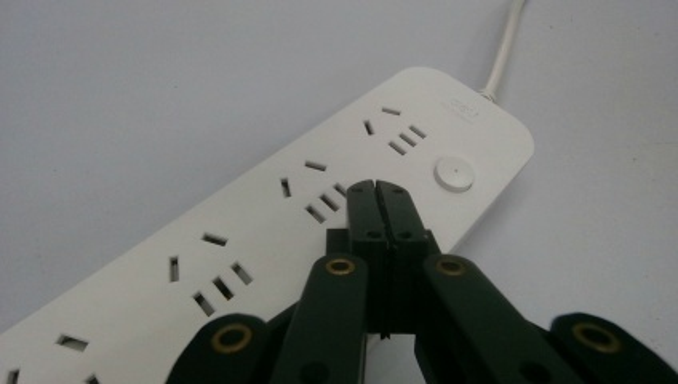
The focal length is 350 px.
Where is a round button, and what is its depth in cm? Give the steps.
Pixel: (451, 175)
Edges: (435, 175), (474, 175)
Apparent span = 474 − 435 = 39 px
Actual span ≈ 1.4 cm
Depth = focal length × actual span ÷ apparent span = 350 × 1.4 ÷ 39 = 12.6 cm
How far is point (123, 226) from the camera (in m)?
0.138
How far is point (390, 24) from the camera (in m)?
0.230
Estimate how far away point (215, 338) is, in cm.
5.8
